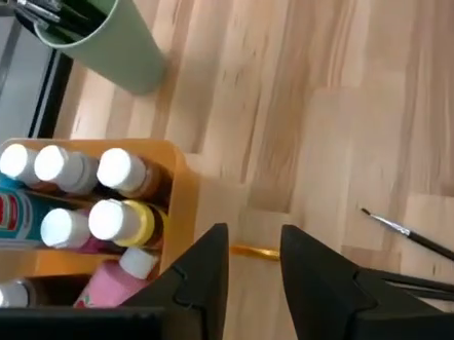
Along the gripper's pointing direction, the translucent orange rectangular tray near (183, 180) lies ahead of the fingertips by 16 cm.
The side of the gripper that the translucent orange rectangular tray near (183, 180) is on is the left.
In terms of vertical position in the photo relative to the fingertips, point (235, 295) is further down.
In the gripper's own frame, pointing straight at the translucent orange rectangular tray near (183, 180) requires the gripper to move down.
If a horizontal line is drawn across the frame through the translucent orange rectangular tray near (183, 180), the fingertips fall below it.
